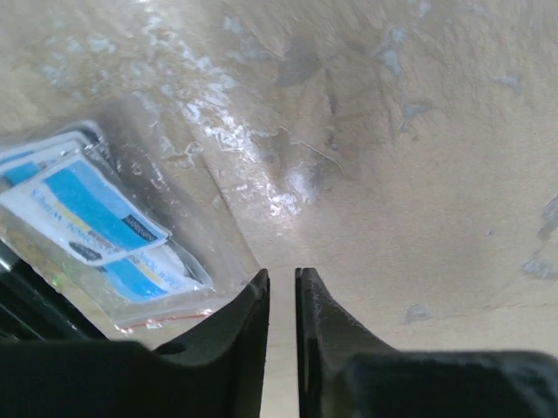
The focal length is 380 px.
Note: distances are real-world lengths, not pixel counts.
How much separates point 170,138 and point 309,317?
10.0 cm

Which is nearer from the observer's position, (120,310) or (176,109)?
(176,109)

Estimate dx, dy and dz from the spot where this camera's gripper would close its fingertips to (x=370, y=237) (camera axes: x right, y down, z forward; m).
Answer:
(0.041, -0.012, 0.033)

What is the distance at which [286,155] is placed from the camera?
15.9cm

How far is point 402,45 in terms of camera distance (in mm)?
132

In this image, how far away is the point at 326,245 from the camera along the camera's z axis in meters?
0.186

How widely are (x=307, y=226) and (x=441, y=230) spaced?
6.6cm

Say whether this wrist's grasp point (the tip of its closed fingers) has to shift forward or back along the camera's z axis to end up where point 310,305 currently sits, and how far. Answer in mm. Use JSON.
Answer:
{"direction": "back", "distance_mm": 45}

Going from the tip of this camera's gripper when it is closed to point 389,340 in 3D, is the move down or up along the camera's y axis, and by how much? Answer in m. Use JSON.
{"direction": "down", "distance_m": 0.054}

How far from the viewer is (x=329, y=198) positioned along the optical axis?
170 mm

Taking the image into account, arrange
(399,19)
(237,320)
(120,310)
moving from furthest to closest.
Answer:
1. (120,310)
2. (399,19)
3. (237,320)

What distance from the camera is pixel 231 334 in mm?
84

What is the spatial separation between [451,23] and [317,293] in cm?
10.5

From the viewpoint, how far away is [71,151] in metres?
0.140

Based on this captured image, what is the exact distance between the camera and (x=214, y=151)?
0.160 metres

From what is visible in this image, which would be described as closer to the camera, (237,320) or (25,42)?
(237,320)

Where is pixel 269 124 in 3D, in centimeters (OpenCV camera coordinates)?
(-0.3, -3.4, 15.2)

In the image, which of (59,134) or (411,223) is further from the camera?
(411,223)

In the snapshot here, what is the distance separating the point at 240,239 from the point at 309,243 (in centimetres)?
3.4

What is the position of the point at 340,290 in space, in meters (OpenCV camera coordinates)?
(0.034, 0.045, 0.203)

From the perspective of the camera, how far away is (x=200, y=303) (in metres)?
0.212

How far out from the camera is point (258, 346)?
0.314 feet

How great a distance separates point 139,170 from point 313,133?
0.076 m

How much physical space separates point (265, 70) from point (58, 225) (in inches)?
4.19

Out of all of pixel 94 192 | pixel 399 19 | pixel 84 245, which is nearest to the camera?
pixel 399 19

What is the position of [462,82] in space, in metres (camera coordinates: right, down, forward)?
(0.070, -0.049, 0.138)

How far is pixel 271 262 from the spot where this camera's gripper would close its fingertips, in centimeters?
4.6
